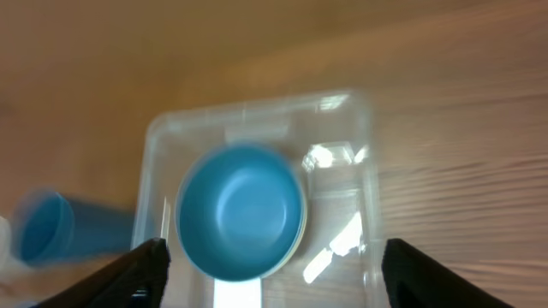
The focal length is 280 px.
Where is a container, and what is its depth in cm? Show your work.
Pixel: (314, 125)
Opposite edges: (138, 208), (377, 198)
Apparent size = √((377 − 138)² + (208 − 198)²) = 239 px
Actual size ≈ 27.6 cm
Depth = focal length × actual size / apparent size = 280 × 27.6 / 239 = 32.3 cm
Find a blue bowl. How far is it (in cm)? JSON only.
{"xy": [241, 212], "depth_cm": 40.6}
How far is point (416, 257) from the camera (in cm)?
7.6
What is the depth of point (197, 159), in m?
0.421
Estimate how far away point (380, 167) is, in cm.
39.4
